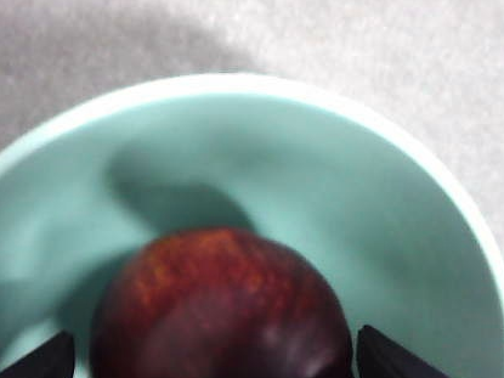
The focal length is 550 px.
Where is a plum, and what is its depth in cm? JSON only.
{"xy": [225, 366], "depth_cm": 9.8}
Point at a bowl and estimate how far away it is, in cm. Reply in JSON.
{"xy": [3, 236], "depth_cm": 11.4}
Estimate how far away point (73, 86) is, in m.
0.15
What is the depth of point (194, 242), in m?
0.11
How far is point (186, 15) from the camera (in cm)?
14.9
